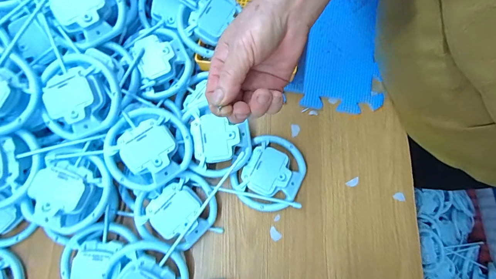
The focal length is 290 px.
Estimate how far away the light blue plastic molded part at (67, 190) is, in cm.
35.0
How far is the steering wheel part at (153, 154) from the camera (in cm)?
36.3
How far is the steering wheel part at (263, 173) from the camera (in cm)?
40.2
